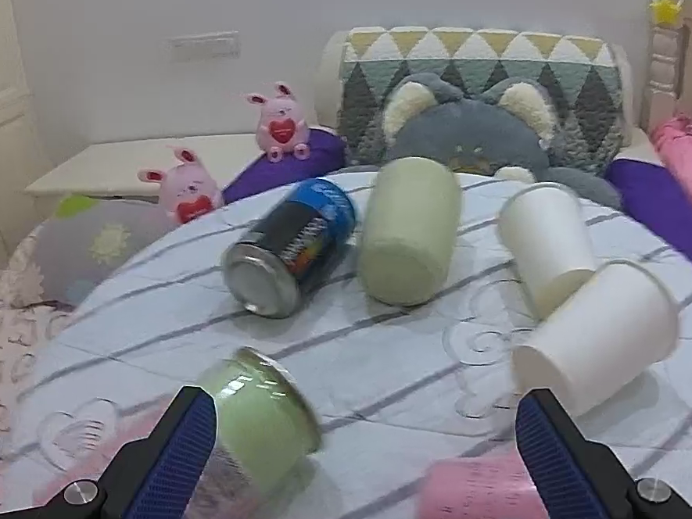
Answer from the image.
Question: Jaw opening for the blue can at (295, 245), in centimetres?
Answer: The blue can at (295, 245): about 6.2 centimetres.

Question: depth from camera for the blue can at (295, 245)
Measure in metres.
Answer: About 0.327 metres from the camera.

